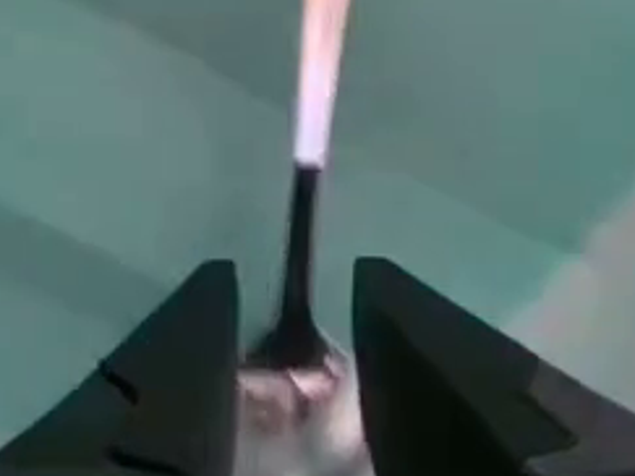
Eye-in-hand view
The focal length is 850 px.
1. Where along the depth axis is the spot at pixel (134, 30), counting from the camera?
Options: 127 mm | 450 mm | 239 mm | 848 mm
127 mm
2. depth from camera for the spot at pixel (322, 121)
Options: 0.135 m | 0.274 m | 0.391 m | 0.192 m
0.135 m
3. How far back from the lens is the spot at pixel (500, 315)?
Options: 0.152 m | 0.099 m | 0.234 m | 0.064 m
0.152 m
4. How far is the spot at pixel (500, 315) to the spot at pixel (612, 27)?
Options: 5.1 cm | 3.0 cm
5.1 cm
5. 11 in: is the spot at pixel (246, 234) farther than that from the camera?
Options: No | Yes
No
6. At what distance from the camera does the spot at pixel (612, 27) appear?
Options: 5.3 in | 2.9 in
5.3 in
